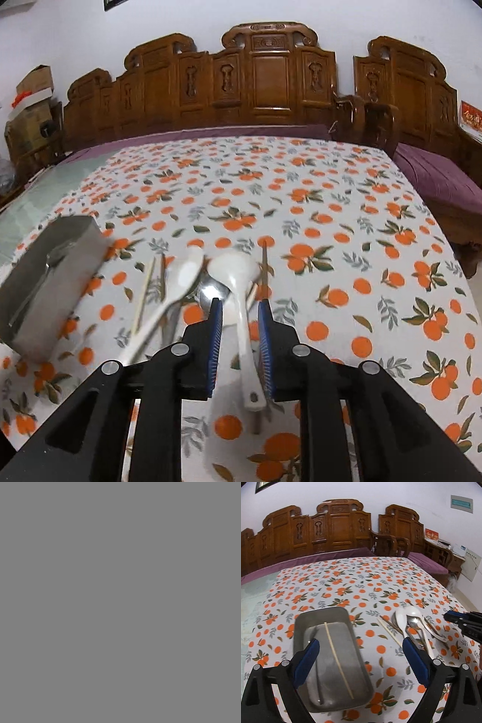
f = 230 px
Question: distance from camera to the fork at (x=52, y=259)? Use a full sentence.
Answer: The fork at (x=52, y=259) lies at roughly 272 millimeters from the camera.

Question: ok so point (x=399, y=93) and point (x=63, y=357), which one is further away from the camera in this shot
Use a full sentence.
Answer: Comparing point (x=63, y=357) and point (x=399, y=93), the more distant object is point (x=399, y=93).

Question: Range to point (x=367, y=125)? Use a full sentence.
Answer: Relative to the camera, point (x=367, y=125) sits at a depth of 692 millimeters.

Question: point (x=292, y=98) vs point (x=143, y=125), which is further away
Use a full sentence.
Answer: Given point (x=292, y=98) and point (x=143, y=125), the farther one from the lens is point (x=143, y=125).

